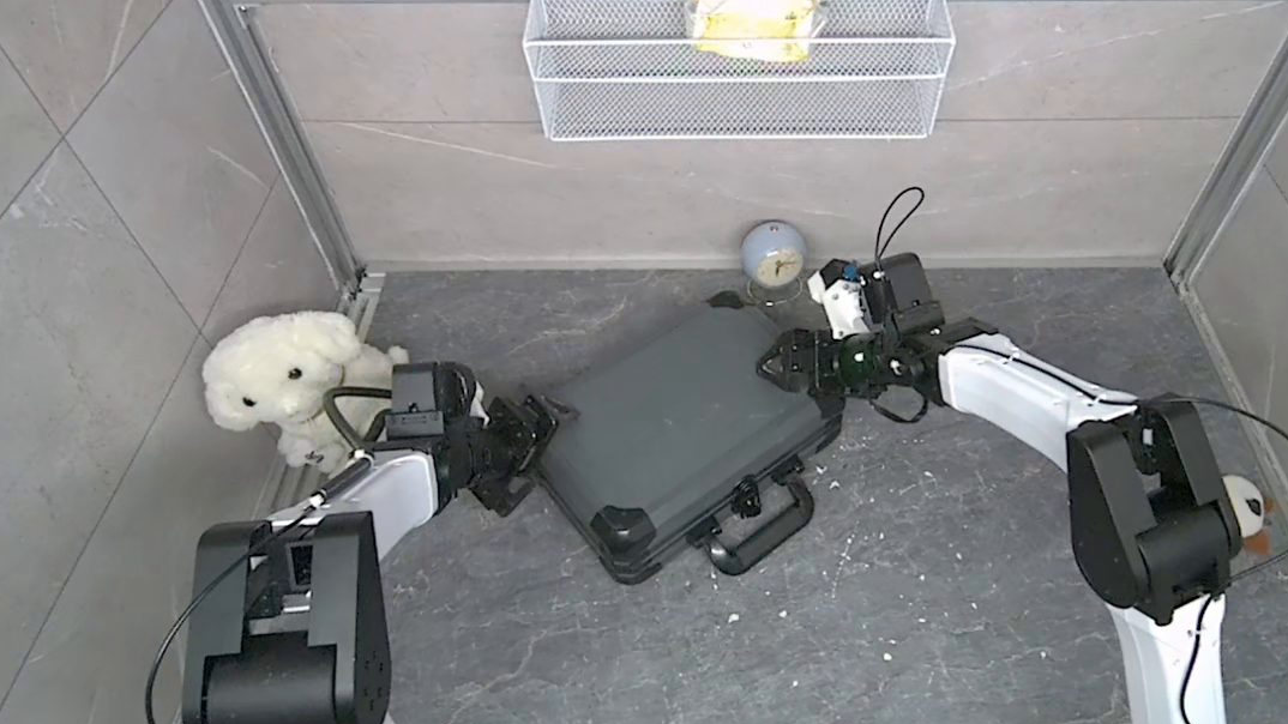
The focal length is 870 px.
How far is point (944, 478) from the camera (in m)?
1.017
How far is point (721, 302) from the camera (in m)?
1.057
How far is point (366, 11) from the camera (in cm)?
98.3
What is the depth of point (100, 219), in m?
0.789
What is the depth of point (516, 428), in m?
0.864
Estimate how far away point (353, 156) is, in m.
1.130
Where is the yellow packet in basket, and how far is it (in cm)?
(752, 5), 87.7 cm
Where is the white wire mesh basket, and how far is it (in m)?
(595, 66), 0.906 m
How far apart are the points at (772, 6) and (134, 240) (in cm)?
65.7
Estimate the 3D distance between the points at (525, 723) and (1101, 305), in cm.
89.7
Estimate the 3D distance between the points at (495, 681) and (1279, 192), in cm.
107.4
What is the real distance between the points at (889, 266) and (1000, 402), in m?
0.188
